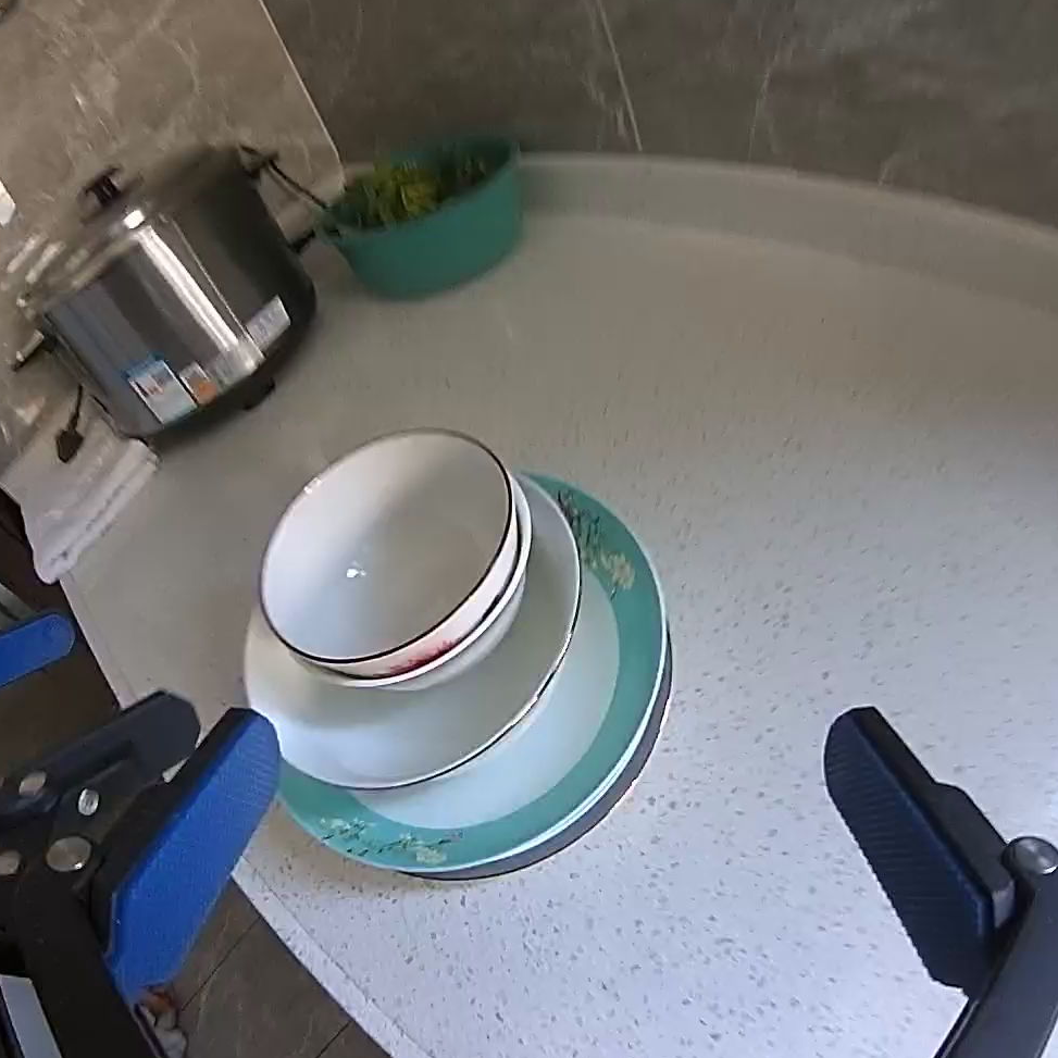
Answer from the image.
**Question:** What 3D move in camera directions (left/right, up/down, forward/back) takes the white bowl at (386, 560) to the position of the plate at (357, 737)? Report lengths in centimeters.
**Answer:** 0 centimetres left; 7 centimetres down; 4 centimetres back

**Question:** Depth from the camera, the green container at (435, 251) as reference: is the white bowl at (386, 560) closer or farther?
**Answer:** closer

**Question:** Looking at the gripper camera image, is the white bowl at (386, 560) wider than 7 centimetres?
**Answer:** yes

